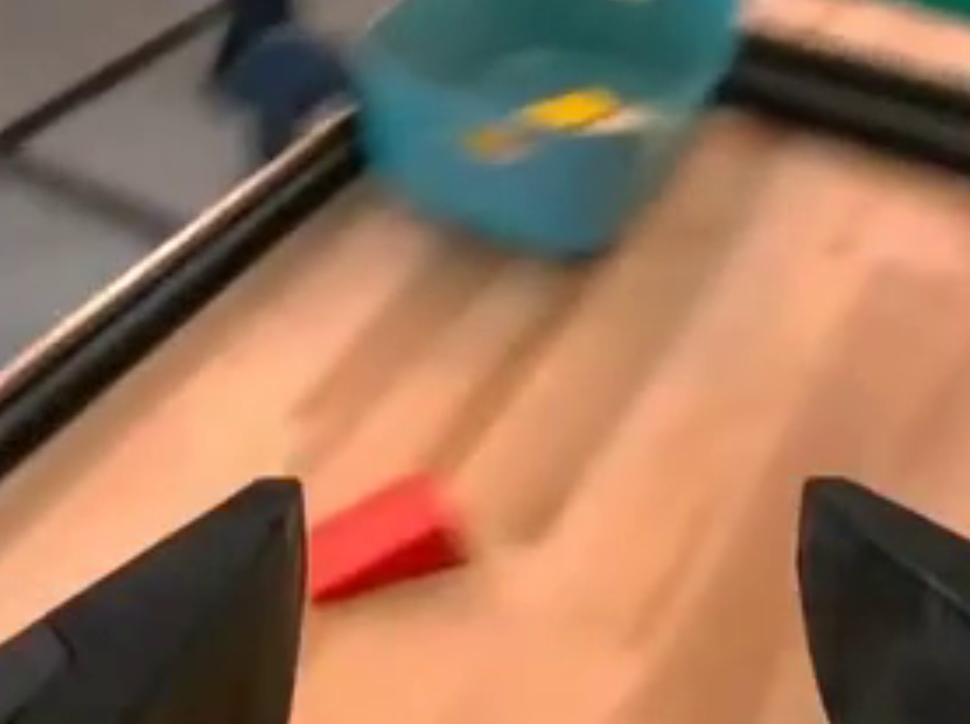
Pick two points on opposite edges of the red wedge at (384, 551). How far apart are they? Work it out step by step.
Physical span ≈ 3.1 cm
Edges: (368, 497), (394, 584)
Span in pixels = sqrt((394 - 368)^2 + (584 - 497)^2) = 91 px
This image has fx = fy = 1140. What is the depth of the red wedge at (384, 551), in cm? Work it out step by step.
Depth = focal length * physical span / span in pixels = 1140 * 3.1 / 91 = 38.8 cm
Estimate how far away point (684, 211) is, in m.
0.56
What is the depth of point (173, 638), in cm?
7.2
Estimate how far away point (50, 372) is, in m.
0.44
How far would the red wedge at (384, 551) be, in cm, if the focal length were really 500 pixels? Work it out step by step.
Depth = focal length * physical span / span in pixels = 500 * 3.1 / 91 = 17.0 cm
